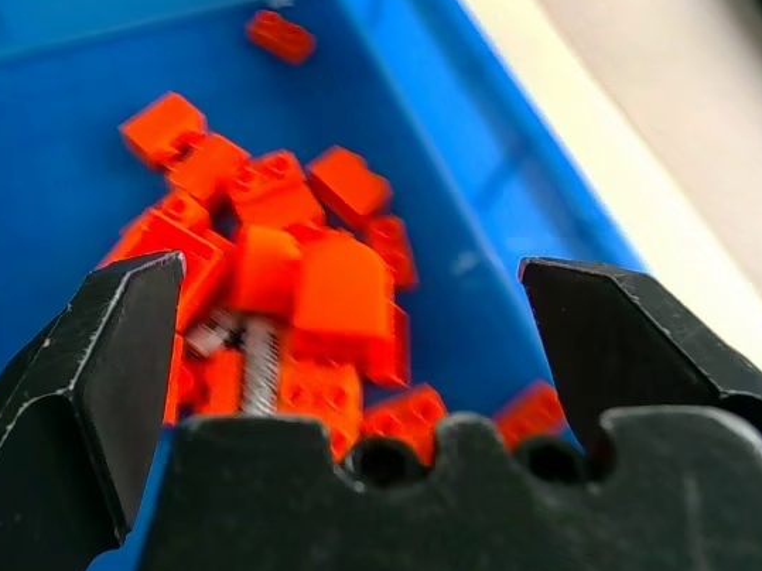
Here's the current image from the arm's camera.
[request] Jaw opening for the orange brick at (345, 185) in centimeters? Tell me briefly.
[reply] 2.4 centimetres, roughly.
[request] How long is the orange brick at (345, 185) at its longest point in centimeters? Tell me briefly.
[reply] Somewhere around 3.4 centimetres.
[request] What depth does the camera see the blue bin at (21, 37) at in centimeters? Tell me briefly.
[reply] It's roughly 25.6 centimetres from the lens.
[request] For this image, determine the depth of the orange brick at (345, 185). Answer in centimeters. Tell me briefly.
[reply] The orange brick at (345, 185) sits about 23.2 centimetres away.
